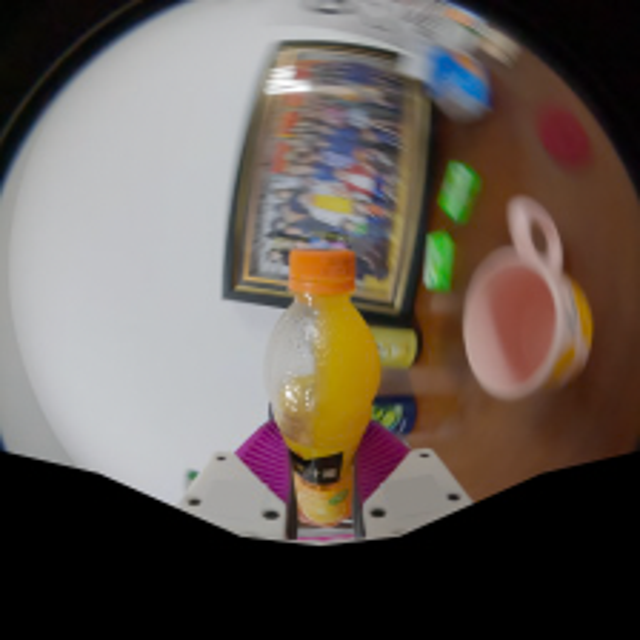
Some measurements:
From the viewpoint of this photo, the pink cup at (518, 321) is 16.0 cm away.
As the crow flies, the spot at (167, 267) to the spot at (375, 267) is 44.5 cm.
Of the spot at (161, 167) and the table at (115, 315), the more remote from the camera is the table at (115, 315).
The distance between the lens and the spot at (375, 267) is 43.2 cm.
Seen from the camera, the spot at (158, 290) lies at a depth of 48.8 cm.
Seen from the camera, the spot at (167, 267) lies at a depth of 47.4 cm.
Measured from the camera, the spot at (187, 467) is 66.8 cm away.
